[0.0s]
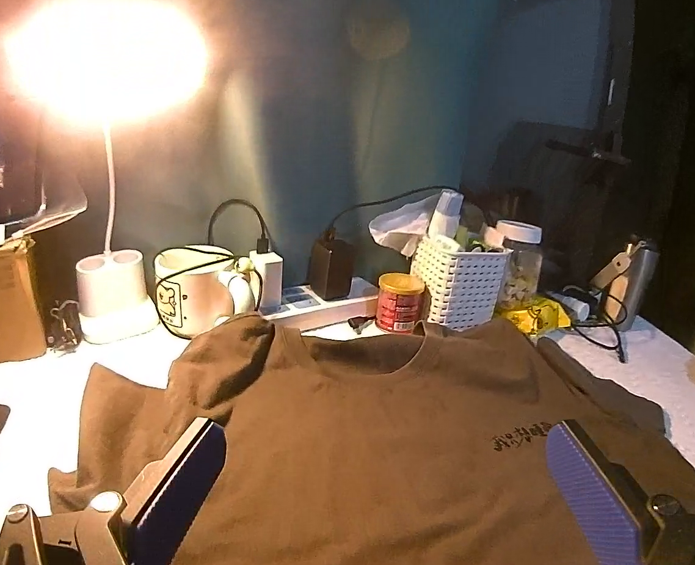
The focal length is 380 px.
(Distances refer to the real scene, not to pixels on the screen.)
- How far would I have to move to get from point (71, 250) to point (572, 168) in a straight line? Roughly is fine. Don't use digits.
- Thirty-three inches.
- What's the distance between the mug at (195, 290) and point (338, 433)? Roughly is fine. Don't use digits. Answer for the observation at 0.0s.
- Nine inches.
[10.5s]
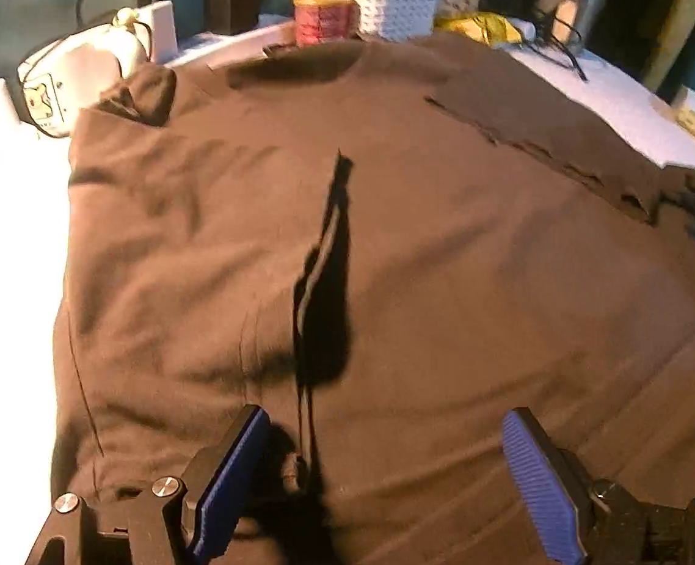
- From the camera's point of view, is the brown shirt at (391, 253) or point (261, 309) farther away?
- The brown shirt at (391, 253).
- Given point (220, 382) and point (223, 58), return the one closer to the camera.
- Point (220, 382).
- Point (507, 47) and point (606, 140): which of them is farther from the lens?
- Point (507, 47).
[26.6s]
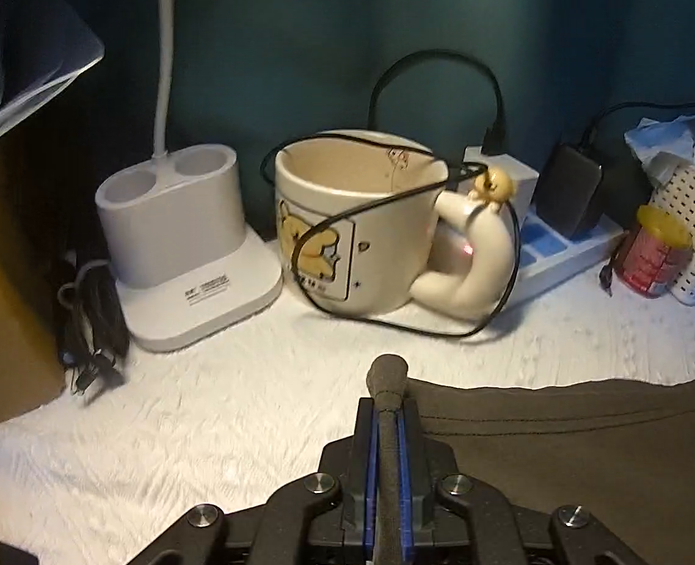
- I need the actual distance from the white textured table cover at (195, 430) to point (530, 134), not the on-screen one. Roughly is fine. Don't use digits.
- Ten inches.
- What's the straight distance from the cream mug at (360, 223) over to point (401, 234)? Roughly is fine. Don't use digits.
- One inch.
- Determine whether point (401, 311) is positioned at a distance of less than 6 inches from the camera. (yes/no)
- No.
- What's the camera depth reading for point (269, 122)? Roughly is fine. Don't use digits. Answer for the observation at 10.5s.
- Nine inches.
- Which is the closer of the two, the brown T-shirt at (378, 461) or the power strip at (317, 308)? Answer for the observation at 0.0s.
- The brown T-shirt.
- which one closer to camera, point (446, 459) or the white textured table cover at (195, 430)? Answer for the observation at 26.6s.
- Point (446, 459).
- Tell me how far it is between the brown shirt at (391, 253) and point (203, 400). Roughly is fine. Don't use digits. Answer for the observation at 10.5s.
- Four inches.
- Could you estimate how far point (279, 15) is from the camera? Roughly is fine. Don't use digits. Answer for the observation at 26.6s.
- Six inches.
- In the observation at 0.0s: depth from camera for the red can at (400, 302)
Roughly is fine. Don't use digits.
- Eighteen inches.
